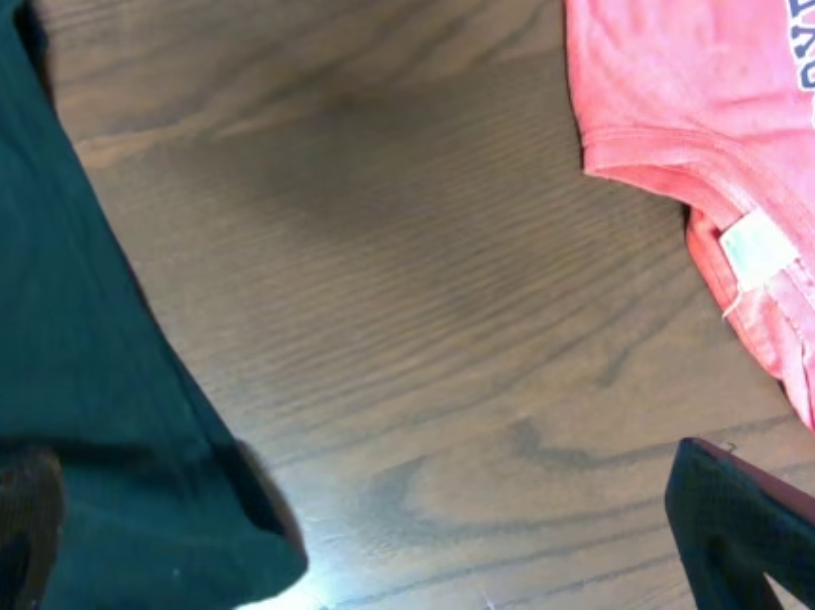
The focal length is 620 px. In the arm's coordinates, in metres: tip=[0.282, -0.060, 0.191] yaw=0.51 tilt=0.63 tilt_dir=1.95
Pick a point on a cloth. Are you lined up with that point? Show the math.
Cloth: at (772, 40)
Where the gripper would land if it went straight down: (320, 422)
Gap right in the image ≈ 0.242 m
Gap up in the image ≈ 0.204 m
Image right, in the arm's axes = (cos(yaw), sin(yaw)) = (cos(0.51), sin(0.51)) = (0.873, 0.488)
Image up, in the arm's axes = (-sin(yaw), cos(yaw)) = (-0.488, 0.873)
Move = gap right × image right + gap up × image up = 0.242 × (0.873, 0.488) + 0.204 × (-0.488, 0.873) = (0.112, 0.296) m
Target = tip + move = (0.282, -0.060) + (0.112, 0.296) = (0.394, 0.236) m
Length of the move = √(0.112² + 0.296²) = 0.316 m
Lined up (within 0.02 m)? 0.316 ≥ 0.02, so no
